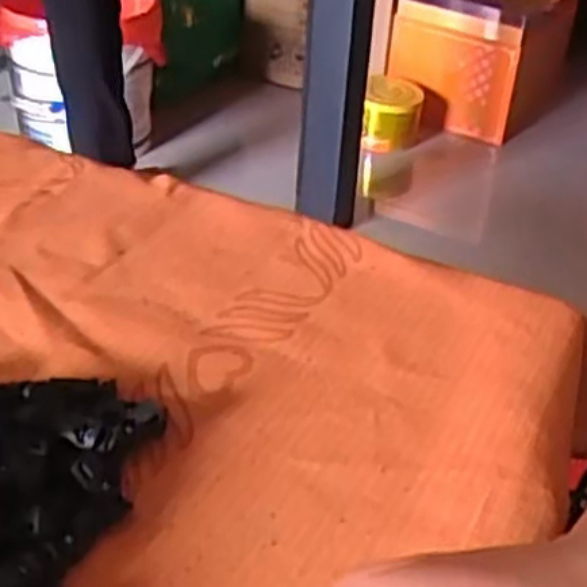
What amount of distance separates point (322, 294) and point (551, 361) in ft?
0.39

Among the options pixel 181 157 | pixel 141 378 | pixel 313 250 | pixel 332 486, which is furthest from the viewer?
pixel 181 157

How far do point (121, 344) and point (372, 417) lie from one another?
4.75 inches

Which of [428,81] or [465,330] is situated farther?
[428,81]

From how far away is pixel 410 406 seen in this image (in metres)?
0.40

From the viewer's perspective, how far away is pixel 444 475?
36.6cm

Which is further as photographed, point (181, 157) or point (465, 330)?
point (181, 157)

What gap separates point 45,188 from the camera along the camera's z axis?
1.753ft

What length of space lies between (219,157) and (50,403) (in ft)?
4.61

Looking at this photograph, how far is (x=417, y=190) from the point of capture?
178.5cm

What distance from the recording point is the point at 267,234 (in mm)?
510

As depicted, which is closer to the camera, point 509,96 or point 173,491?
point 173,491

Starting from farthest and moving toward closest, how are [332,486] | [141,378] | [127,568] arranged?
[141,378], [332,486], [127,568]

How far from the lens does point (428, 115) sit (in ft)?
5.79

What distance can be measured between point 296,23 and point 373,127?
13.35 inches

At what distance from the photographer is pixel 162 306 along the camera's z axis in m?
0.45

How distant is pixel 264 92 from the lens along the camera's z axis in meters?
1.92

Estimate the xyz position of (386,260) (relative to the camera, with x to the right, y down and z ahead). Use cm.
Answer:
(5.0, -1.8, 48.7)

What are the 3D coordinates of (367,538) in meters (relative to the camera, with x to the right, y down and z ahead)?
(0.028, 0.091, 0.343)

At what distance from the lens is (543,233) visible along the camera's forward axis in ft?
6.29

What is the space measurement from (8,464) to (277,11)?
165.8 centimetres

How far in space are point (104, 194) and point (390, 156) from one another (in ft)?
4.04

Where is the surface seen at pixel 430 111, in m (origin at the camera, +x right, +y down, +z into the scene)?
(0.270, -0.358, 1.764)
